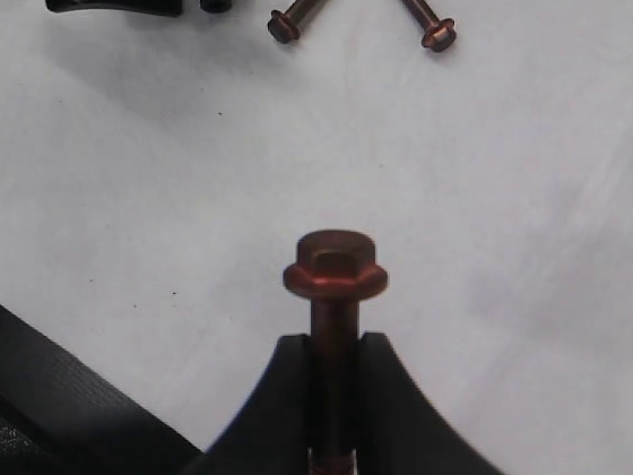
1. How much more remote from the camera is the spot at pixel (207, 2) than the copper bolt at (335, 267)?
21.2 cm
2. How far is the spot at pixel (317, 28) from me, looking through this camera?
31.5 cm
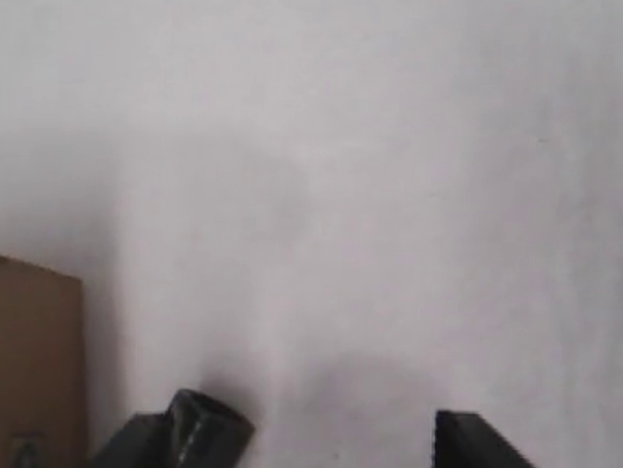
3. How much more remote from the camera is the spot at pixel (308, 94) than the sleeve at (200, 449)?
2.5 cm
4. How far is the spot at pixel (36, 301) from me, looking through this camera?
16.7 cm
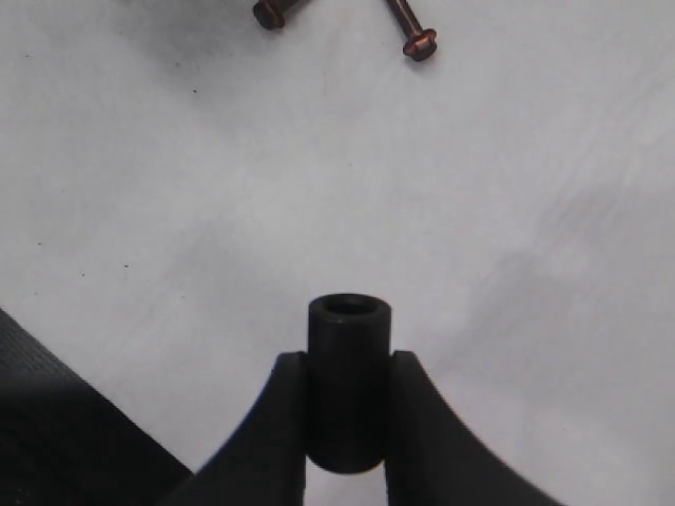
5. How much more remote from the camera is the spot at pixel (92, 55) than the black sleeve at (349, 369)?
19.4 cm
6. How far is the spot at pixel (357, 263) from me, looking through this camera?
29.3 cm
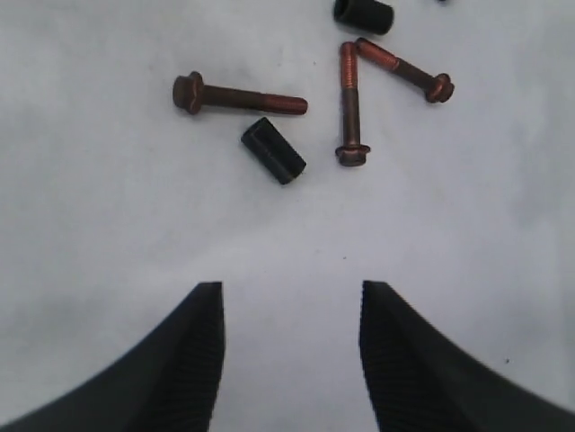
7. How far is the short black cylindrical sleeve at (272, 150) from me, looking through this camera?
22.4 cm
